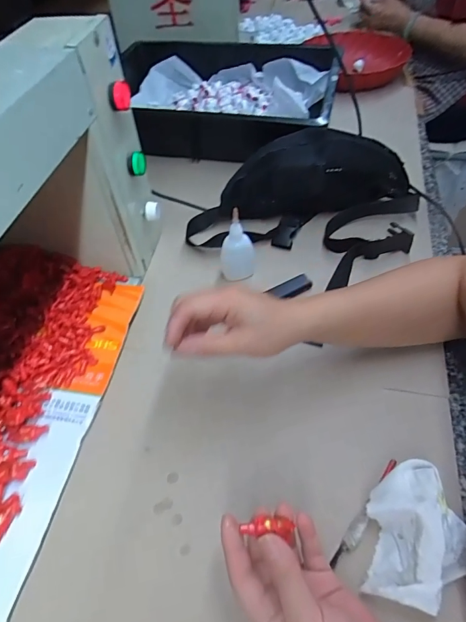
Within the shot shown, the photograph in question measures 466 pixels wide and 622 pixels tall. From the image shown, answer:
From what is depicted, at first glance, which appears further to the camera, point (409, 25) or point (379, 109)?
point (409, 25)

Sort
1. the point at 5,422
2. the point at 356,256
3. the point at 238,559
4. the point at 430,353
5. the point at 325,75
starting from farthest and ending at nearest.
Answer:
the point at 325,75
the point at 356,256
the point at 430,353
the point at 5,422
the point at 238,559

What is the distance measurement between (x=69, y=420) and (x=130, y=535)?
0.14 meters

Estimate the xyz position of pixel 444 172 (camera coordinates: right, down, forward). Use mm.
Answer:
(676, -443, 1323)

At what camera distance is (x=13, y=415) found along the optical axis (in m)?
0.41

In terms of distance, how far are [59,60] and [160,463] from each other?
380mm

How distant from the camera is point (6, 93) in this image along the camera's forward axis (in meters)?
0.31

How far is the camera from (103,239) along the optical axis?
0.53 m

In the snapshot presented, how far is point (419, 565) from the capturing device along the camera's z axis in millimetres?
321

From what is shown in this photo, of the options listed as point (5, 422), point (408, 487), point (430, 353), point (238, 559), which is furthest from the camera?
point (430, 353)

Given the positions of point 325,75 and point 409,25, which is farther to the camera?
point 409,25

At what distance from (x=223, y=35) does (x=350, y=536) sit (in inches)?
52.12

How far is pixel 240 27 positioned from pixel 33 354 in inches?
47.37

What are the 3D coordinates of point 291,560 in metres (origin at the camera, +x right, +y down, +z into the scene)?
(0.040, 0.171, 0.283)

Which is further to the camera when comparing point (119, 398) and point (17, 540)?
point (119, 398)

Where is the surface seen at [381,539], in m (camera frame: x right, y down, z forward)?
(0.127, 0.194, 0.353)

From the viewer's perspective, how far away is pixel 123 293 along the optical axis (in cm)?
54.3

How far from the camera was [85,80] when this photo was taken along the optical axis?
15.49 inches

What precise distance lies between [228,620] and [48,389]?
0.932 feet

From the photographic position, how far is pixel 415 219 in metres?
0.62

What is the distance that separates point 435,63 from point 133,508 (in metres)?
1.36

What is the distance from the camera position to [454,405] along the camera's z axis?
433 mm

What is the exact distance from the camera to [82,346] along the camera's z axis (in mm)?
487
